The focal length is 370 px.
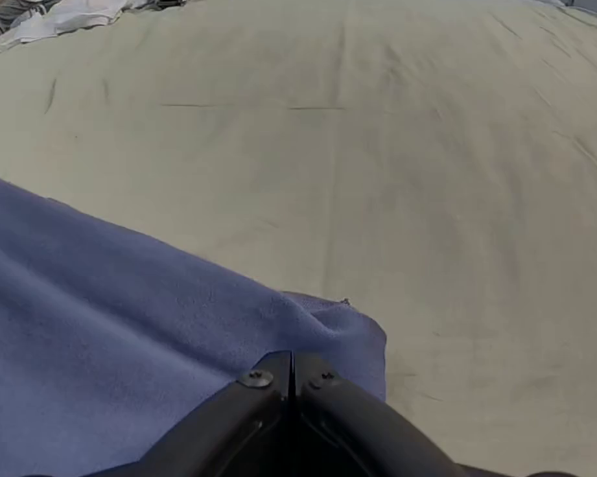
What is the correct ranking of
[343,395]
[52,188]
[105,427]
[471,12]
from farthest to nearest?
[471,12]
[52,188]
[105,427]
[343,395]

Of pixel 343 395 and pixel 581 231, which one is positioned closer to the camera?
pixel 343 395

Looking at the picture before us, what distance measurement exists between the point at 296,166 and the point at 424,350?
13.2 centimetres

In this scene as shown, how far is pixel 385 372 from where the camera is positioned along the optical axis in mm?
135

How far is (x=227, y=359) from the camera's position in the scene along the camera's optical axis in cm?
13.2

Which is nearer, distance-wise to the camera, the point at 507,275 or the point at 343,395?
the point at 343,395

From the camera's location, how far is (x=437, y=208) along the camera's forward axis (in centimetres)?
19.3

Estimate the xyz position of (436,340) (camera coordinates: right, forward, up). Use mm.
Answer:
(56, 142, -43)

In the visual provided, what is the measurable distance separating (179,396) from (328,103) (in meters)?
0.235

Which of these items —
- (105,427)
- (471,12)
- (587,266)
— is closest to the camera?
(105,427)

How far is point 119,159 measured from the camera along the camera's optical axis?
0.771ft

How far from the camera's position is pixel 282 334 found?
133mm

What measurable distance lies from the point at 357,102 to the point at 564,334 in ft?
0.729

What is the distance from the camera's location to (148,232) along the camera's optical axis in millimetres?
187

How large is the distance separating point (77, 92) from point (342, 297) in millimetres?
349

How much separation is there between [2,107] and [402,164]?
0.440 m

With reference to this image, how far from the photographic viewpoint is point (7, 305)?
0.460ft

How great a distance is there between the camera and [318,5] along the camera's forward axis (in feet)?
1.778

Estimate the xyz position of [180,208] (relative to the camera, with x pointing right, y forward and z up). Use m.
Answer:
(-0.066, 0.199, 0.016)

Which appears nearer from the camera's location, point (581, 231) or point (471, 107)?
point (581, 231)

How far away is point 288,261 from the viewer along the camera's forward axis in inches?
6.82

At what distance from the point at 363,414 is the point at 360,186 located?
0.495 feet

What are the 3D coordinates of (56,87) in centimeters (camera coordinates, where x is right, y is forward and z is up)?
(-28.2, 34.1, 16.6)
